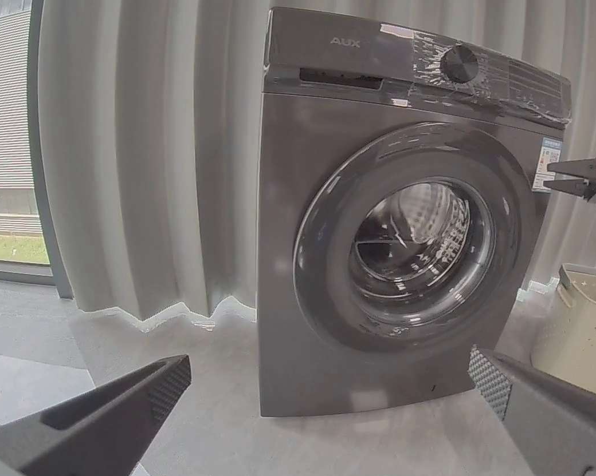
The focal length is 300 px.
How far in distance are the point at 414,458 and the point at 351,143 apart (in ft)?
2.308

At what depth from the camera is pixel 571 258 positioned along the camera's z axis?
117.3cm

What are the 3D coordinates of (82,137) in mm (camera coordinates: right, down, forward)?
(-627, -273, 723)

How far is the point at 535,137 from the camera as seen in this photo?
429 millimetres

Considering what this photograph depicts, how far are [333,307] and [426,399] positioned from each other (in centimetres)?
45.9

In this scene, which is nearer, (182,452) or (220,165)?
(182,452)

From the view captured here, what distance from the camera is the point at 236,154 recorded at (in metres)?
0.822

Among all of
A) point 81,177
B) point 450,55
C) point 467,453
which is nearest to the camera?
point 450,55

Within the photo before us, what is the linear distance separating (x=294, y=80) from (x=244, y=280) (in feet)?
2.413

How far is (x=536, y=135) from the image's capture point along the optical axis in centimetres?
42.8

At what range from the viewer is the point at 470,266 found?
563mm

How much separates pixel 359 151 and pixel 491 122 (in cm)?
24.1

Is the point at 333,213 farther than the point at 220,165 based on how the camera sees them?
No

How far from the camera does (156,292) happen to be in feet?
3.109

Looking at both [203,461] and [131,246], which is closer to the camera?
[203,461]

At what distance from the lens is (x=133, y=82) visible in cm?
67.1

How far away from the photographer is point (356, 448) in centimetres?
61.2

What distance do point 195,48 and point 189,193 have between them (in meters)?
0.389

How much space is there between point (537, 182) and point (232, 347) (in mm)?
927

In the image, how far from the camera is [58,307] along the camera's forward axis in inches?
37.80

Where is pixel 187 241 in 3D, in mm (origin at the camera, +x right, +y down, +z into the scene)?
(-336, 15, 883)

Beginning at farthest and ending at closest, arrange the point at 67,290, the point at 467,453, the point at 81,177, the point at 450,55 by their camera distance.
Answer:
1. the point at 67,290
2. the point at 81,177
3. the point at 467,453
4. the point at 450,55

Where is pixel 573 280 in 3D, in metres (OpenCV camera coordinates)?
(0.888, 0.162, 0.728)
